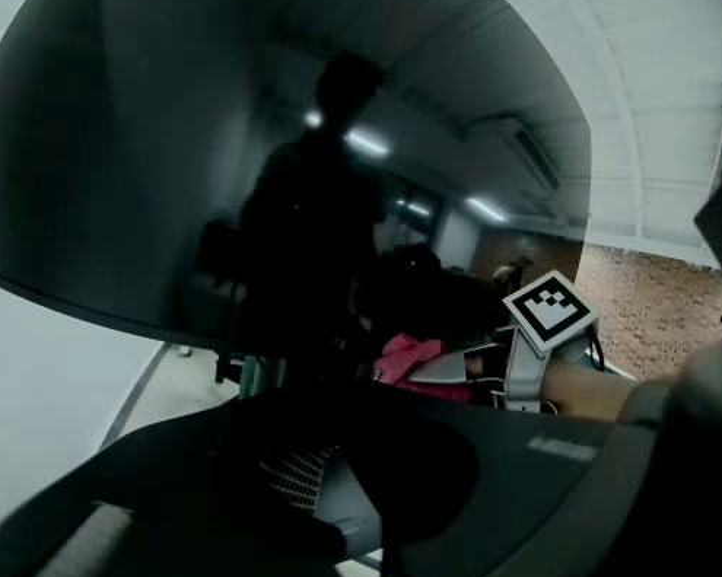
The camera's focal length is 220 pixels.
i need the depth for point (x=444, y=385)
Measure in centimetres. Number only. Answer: 20.5
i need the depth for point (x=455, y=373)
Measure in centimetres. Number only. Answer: 19.5
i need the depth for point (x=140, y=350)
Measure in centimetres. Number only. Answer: 100.7
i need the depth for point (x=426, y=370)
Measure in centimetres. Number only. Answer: 21.6
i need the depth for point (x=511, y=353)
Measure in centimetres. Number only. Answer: 16.2
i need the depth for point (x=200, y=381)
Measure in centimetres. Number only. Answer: 119.0
